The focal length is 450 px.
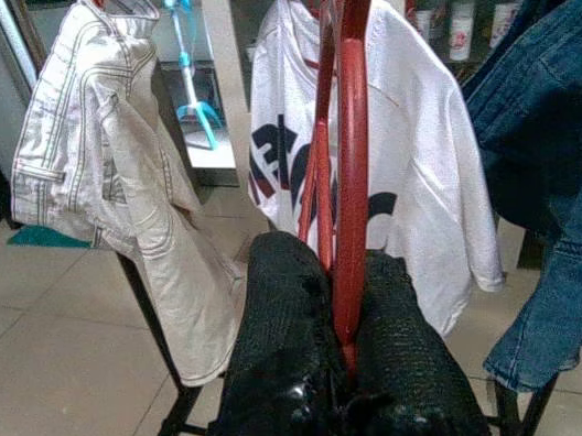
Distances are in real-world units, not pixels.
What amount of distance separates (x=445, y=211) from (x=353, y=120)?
325 millimetres

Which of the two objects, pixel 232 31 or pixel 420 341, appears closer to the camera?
pixel 420 341

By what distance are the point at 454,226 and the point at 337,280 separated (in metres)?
0.334

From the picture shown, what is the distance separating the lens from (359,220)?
65 millimetres

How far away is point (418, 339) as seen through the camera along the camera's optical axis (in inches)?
2.46

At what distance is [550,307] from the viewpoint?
0.351 metres

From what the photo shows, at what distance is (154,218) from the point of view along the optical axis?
518 mm

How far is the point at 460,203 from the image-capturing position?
1.197ft

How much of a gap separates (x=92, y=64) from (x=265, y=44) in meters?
0.197

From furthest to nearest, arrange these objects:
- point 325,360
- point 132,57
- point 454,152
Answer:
point 132,57
point 454,152
point 325,360

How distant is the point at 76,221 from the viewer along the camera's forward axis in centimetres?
56.1

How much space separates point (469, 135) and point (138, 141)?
0.344 metres

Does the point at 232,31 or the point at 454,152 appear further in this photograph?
the point at 232,31

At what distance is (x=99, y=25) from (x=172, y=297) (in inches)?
12.66

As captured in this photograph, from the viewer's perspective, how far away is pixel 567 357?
35.8 cm

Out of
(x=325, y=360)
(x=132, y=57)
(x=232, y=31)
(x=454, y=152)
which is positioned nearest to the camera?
(x=325, y=360)

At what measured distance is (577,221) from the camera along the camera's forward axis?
0.326 metres

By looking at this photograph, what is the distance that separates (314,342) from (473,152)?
0.323m

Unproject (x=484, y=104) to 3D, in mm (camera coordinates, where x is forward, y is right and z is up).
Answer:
(416, 183, 107)

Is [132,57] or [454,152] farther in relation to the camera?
[132,57]

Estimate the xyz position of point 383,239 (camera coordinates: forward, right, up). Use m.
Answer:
(0.475, 0.099, -0.024)

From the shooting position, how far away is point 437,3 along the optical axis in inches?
35.96

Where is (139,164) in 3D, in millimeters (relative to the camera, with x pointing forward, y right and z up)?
(498, -171, 60)
